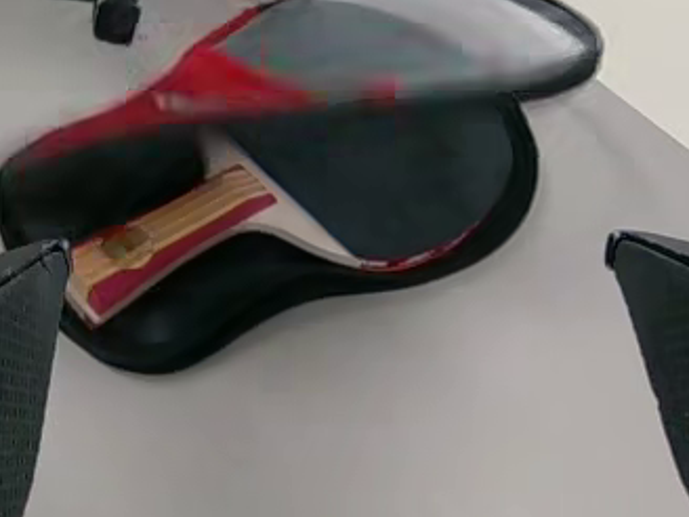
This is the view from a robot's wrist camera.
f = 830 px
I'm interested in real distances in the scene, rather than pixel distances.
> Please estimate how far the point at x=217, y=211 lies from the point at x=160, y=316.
~5.5 cm
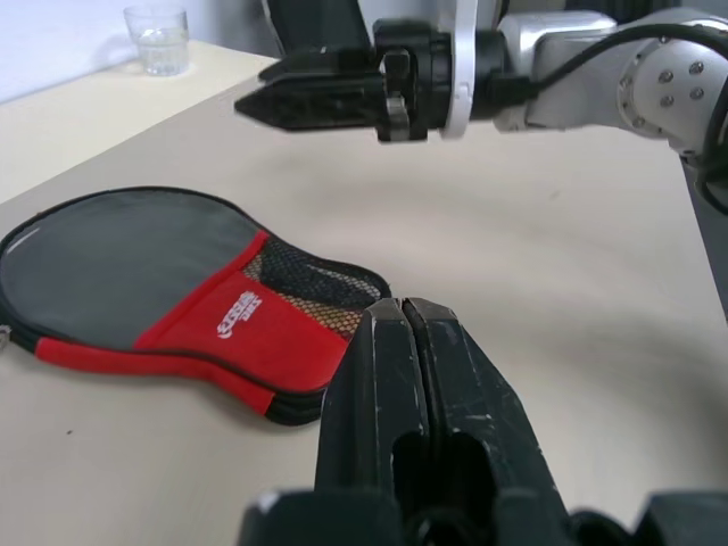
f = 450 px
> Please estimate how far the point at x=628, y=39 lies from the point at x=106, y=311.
~32.2 cm
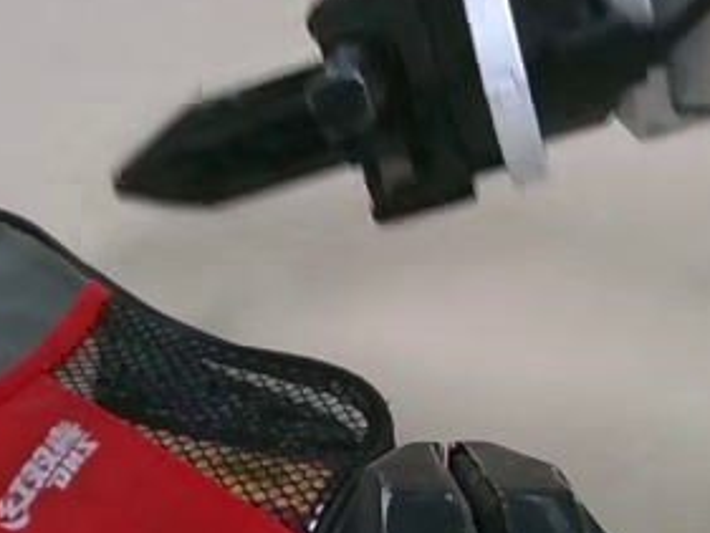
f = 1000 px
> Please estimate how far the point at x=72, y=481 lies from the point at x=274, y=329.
~10.7 cm
